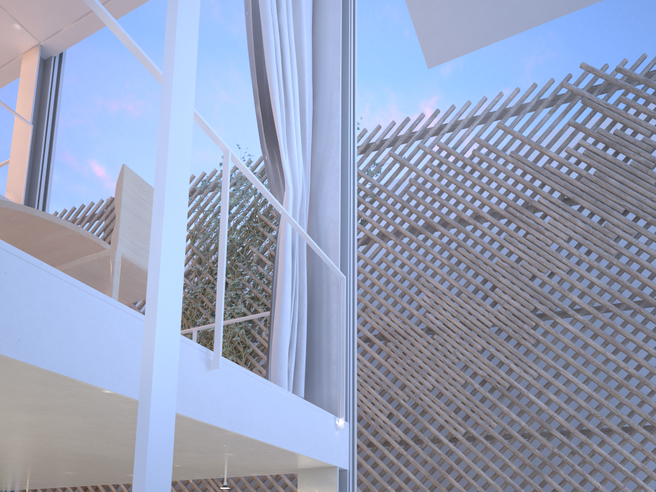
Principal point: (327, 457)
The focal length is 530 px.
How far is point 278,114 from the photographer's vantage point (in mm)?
1745

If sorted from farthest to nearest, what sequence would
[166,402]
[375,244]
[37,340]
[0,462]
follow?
[375,244], [0,462], [37,340], [166,402]

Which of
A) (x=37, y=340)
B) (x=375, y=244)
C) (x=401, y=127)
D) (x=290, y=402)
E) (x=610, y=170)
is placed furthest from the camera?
(x=375, y=244)

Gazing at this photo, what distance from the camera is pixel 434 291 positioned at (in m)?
3.60

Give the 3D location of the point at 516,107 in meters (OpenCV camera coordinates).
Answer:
(1.32, -2.45, 3.68)

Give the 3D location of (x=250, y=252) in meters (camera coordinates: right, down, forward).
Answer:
(-0.62, -1.65, 4.25)

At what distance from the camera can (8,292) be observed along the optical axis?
752 millimetres

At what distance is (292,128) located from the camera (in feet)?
5.96

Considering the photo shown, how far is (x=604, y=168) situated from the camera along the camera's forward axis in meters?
3.34

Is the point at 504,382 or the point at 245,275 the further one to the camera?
the point at 245,275

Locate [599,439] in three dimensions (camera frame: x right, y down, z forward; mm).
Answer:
(2112, -146, 4103)

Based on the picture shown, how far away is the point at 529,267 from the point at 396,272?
902mm

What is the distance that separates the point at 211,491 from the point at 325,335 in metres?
2.38

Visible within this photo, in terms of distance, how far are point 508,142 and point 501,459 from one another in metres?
2.23

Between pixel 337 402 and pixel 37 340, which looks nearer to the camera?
pixel 37 340

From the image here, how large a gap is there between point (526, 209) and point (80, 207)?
403cm

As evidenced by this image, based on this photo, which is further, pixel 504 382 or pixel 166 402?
pixel 504 382

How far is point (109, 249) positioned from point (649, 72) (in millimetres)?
4039

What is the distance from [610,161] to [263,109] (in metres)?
2.46

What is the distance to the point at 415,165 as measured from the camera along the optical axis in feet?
12.7

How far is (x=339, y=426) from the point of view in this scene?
173 centimetres

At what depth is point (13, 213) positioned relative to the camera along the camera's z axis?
3.96 feet

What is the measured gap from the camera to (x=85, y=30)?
113 inches
